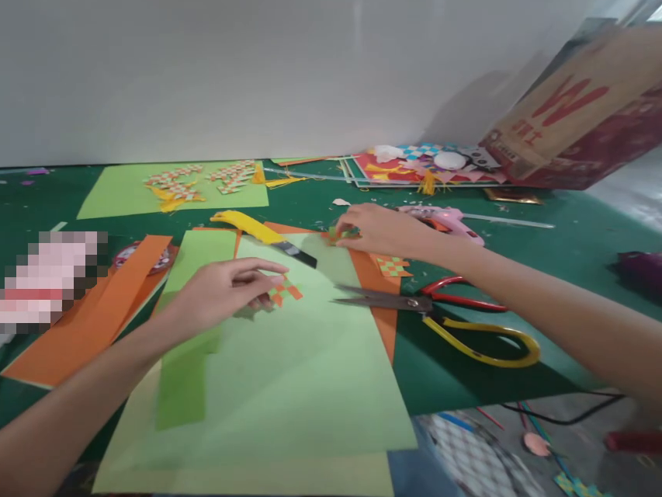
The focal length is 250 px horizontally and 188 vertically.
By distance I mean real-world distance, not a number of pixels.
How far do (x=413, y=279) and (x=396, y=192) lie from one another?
0.241 m

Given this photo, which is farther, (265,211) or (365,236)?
(265,211)

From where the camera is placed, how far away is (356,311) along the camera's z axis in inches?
11.32

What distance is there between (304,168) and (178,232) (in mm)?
318

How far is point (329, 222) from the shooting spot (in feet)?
1.311

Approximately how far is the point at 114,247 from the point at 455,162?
610 millimetres

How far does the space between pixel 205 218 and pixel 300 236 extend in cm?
15.6

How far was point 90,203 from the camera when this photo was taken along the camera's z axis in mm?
345

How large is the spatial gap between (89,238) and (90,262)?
0.040 metres

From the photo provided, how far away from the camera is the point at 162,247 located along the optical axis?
0.300 metres

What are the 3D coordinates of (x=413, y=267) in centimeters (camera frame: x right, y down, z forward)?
(10.3, 3.2, 35.0)

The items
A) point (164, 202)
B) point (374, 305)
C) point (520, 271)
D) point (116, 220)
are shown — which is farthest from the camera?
point (164, 202)

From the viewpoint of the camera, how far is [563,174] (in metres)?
0.496

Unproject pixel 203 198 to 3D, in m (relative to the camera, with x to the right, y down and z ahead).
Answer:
(-0.219, -0.116, 0.397)

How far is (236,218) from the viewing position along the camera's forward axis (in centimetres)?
35.6

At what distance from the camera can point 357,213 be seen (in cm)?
31.0

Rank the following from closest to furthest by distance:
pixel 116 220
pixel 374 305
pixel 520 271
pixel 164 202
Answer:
1. pixel 520 271
2. pixel 374 305
3. pixel 116 220
4. pixel 164 202

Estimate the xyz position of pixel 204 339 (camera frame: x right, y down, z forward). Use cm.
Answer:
(-12.3, 11.8, 23.1)

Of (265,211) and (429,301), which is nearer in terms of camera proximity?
(429,301)

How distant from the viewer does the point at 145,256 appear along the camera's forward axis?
28.5 centimetres

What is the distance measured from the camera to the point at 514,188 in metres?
0.550

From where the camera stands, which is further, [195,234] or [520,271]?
[195,234]

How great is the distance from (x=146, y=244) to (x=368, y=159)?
1.574ft
